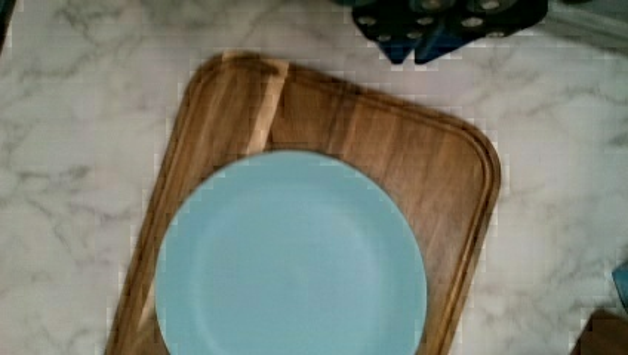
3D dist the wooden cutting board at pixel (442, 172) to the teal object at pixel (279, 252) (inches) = 7
